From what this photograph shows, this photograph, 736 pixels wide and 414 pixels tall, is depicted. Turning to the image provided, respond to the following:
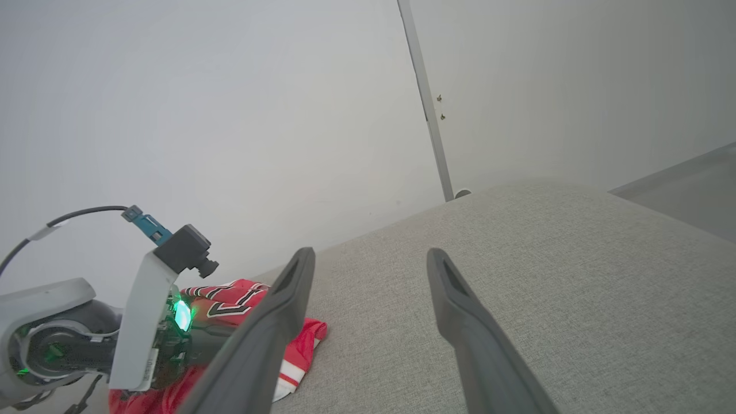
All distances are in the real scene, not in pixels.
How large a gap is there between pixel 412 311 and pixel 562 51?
2.103 feet

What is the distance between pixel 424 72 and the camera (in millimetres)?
537

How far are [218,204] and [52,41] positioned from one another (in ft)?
1.161

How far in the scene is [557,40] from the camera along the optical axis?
0.568 metres

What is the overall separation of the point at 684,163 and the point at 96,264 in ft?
4.706

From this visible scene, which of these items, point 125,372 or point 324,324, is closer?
point 125,372

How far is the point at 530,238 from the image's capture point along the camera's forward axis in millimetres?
304

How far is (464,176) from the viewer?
638 mm

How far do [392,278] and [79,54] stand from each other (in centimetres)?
59.0

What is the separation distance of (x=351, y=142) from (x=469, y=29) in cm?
31.1

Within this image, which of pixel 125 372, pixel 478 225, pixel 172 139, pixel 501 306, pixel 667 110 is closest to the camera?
pixel 125 372

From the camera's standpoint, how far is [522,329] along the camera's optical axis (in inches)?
8.52

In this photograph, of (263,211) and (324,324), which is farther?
(263,211)

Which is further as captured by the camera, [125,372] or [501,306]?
[501,306]

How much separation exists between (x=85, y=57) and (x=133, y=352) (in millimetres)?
502

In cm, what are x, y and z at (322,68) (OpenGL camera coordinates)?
(-7.6, 24.4, -49.6)

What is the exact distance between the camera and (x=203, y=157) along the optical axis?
0.513 m

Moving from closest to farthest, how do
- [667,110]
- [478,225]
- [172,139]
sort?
1. [478,225]
2. [172,139]
3. [667,110]

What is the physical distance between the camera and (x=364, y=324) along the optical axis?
27.0 centimetres

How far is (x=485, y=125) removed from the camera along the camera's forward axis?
607mm

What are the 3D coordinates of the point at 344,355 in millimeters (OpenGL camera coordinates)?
(-19, -129, -248)

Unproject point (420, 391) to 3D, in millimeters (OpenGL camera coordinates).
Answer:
(39, -132, -203)

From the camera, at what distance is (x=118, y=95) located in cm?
45.5
